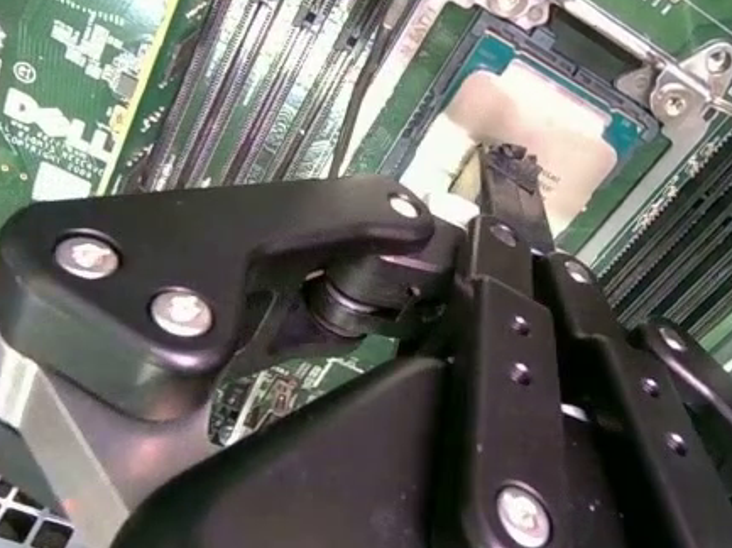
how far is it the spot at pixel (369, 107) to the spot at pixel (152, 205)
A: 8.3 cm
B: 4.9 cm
A
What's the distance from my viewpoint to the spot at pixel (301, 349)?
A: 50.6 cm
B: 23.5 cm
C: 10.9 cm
C
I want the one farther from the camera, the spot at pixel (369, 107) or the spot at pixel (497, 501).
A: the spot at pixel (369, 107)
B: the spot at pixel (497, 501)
A
